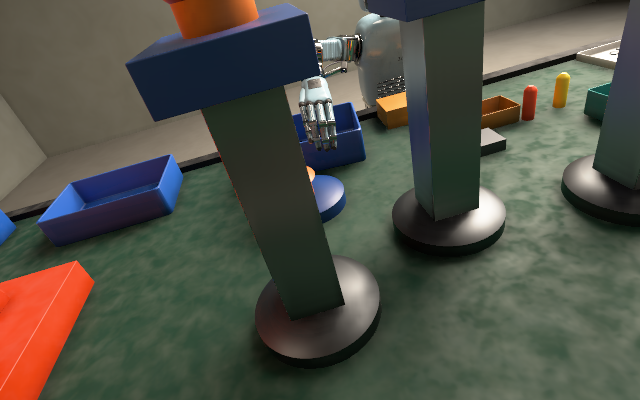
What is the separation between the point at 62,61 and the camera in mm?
4377

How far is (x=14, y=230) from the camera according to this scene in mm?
1282

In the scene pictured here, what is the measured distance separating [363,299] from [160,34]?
4.845 metres

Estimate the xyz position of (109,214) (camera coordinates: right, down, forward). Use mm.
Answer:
(-639, 44, 1084)

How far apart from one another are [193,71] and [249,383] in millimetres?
500

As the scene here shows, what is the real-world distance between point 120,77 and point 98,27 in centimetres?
58.9

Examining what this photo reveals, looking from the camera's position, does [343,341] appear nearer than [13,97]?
Yes

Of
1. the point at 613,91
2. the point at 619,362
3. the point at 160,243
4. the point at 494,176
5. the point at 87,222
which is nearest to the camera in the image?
the point at 619,362

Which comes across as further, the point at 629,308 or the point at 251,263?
the point at 251,263

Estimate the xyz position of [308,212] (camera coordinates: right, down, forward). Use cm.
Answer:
(-1.6, 1.8, 50.9)

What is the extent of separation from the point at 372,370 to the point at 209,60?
1.646 feet

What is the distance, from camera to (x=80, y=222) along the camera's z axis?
1081mm

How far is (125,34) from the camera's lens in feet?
14.273

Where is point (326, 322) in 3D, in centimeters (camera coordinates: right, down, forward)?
(1.1, 20.7, 60.3)

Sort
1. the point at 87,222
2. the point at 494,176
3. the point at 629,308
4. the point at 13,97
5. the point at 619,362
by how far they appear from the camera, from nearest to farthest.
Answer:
the point at 619,362 < the point at 629,308 < the point at 494,176 < the point at 87,222 < the point at 13,97

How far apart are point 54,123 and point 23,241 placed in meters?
4.478

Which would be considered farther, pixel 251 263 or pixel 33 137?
pixel 33 137

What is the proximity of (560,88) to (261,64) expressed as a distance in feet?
3.617

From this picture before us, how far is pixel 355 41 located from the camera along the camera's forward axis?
1.446 metres

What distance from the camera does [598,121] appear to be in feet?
3.325

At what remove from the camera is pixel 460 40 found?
562 millimetres

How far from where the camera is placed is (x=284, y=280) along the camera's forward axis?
1.866 feet

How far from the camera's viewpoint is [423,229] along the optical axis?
0.744 metres
